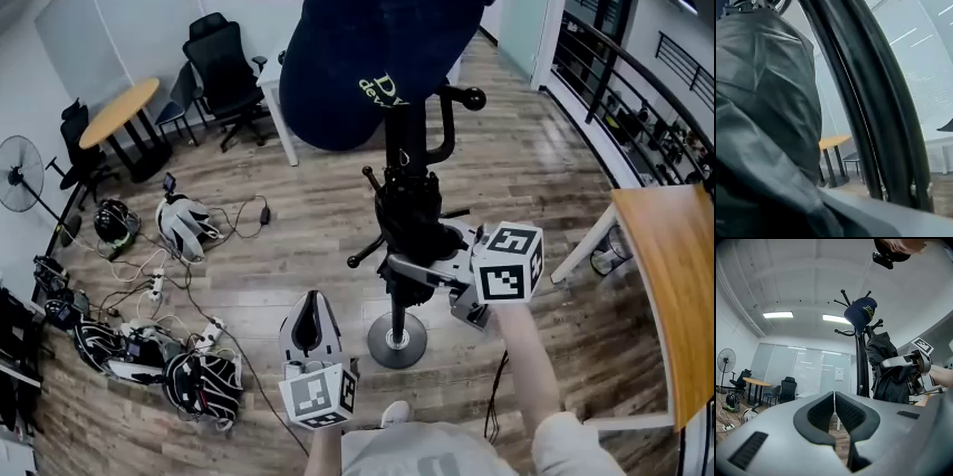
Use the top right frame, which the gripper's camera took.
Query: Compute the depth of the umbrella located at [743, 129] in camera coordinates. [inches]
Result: 2.9 in
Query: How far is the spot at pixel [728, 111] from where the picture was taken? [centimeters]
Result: 7.2 cm
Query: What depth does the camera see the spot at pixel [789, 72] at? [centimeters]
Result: 9.9 cm
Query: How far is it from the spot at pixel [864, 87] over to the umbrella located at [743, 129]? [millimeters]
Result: 102 mm
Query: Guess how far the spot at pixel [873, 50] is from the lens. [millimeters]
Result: 138 mm
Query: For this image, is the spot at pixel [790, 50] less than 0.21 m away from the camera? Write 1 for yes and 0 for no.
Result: 1
